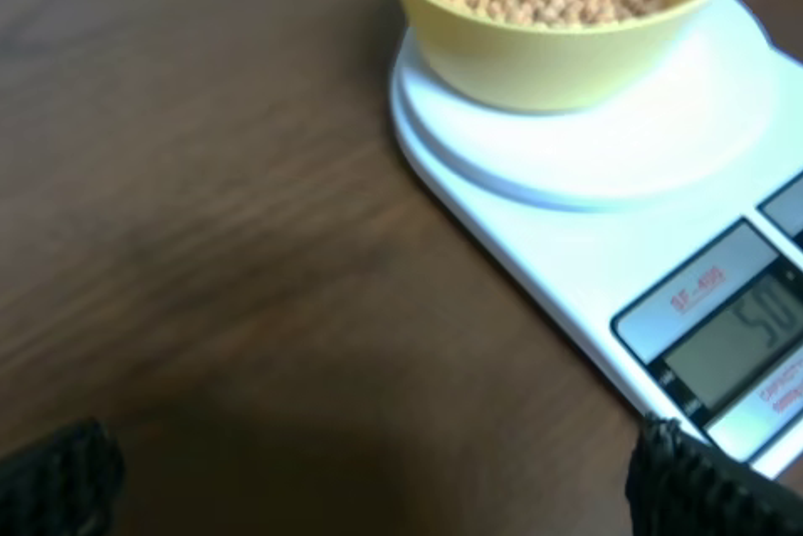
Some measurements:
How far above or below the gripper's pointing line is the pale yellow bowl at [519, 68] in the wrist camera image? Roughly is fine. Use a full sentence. The TCP, moving up or down in the tool frame to center on the pale yellow bowl at [519, 68], needs to go 52 millimetres up.
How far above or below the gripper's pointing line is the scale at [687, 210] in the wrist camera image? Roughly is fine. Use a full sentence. The TCP, moving up or down in the tool frame to center on the scale at [687, 210], needs to go 5 millimetres up.
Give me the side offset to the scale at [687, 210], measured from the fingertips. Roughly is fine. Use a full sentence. Seen from the wrist camera, the scale at [687, 210] is offset from the fingertips by 109 millimetres right.
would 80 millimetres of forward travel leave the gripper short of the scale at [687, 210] yes
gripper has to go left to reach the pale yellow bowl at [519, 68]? no
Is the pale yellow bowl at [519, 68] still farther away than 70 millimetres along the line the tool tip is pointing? yes
